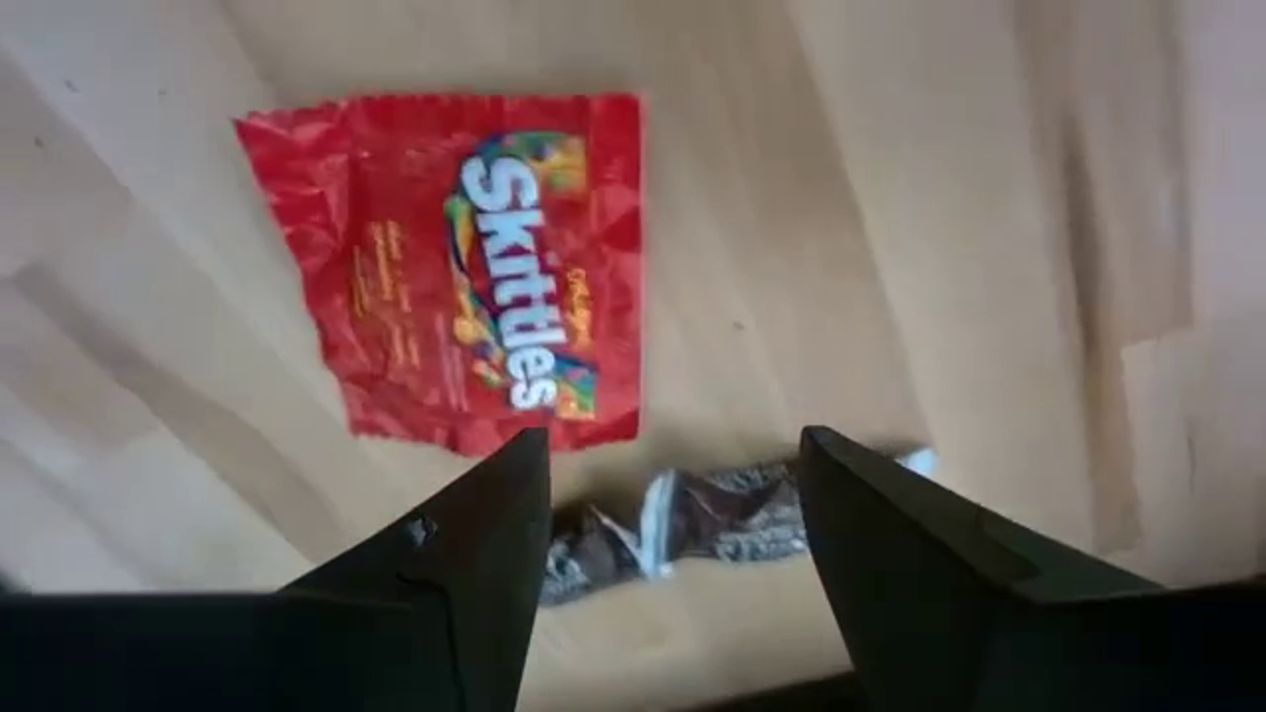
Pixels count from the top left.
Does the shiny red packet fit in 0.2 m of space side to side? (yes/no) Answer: yes
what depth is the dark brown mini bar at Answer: 0.161 m
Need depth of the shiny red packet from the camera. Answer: 0.132 m
